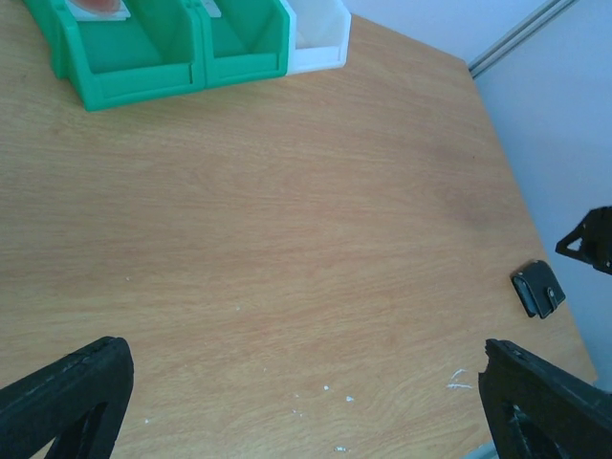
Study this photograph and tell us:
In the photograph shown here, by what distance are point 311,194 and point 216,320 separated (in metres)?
0.191

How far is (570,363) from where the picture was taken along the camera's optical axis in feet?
2.015

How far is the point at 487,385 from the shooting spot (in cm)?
9.0

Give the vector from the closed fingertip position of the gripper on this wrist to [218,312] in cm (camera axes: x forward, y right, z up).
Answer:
(24.4, -7.7, -4.4)

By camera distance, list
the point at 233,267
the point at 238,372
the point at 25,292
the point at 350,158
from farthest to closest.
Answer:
the point at 350,158 > the point at 233,267 > the point at 238,372 > the point at 25,292

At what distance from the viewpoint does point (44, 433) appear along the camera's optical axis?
65 millimetres

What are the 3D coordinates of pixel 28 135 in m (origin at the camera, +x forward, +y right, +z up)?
(0.310, -0.230, 0.076)

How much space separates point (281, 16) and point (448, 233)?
0.379 m

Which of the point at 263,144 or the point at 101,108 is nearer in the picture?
the point at 101,108

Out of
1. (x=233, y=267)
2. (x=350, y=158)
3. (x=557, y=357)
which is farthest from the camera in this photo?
(x=557, y=357)

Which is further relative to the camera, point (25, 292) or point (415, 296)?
point (415, 296)

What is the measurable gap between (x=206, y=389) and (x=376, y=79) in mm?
539

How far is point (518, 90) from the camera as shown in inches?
31.65

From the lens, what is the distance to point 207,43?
14.46 inches

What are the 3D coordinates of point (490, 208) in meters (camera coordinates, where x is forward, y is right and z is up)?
(0.665, 0.334, 0.032)

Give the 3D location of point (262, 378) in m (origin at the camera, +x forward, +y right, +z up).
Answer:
(0.337, -0.037, -0.137)

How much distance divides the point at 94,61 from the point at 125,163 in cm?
11.2

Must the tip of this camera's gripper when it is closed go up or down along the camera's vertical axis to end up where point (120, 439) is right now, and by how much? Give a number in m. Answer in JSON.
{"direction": "down", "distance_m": 0.119}

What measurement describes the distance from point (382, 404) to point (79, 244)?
0.330 m

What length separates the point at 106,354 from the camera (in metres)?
0.084

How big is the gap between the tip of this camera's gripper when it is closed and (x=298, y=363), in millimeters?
284

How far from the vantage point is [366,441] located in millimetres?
368

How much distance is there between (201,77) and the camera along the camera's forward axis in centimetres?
38.0

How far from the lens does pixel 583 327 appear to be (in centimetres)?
69.3

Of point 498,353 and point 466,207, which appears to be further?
point 466,207

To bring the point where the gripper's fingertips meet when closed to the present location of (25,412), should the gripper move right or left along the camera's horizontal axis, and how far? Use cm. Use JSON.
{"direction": "left", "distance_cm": 4.6}

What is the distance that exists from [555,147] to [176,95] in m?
0.724
